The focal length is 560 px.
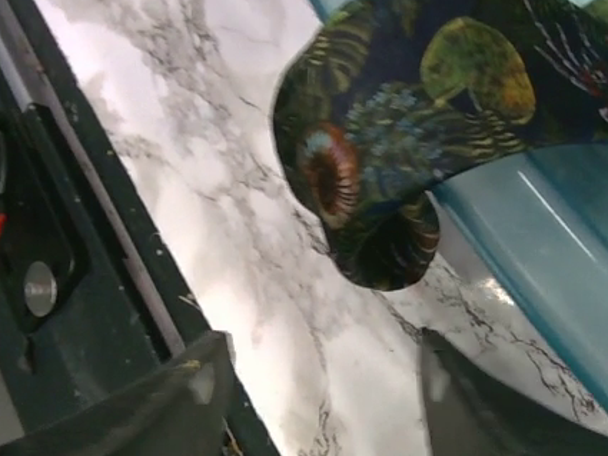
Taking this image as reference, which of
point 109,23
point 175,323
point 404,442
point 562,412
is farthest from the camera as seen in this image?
point 109,23

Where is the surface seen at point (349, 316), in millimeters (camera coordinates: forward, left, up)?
(202, -17, -32)

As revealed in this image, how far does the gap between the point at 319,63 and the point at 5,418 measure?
1.120ft

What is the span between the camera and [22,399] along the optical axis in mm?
334

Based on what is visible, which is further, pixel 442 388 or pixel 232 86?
pixel 232 86

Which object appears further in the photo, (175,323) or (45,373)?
(45,373)

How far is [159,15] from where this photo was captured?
0.273m

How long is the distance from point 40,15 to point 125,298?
0.573 ft

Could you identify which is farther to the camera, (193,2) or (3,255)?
(3,255)

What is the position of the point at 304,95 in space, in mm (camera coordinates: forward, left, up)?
(106, 0, 24)

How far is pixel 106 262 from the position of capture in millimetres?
292

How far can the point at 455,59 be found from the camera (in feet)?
0.305

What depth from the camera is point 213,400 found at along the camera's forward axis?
0.128m

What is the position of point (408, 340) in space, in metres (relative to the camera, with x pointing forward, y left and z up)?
(0.187, -0.036, -0.039)

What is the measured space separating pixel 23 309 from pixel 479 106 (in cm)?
30.8

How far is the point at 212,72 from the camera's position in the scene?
0.821 feet

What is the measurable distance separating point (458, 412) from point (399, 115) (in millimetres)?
52

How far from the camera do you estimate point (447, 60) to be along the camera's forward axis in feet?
0.306

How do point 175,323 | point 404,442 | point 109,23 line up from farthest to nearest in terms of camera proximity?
point 109,23
point 175,323
point 404,442

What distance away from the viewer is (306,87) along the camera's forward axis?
105 mm

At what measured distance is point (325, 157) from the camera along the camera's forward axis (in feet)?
0.337

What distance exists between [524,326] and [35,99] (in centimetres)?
30.2

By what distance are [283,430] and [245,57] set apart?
15.2 cm
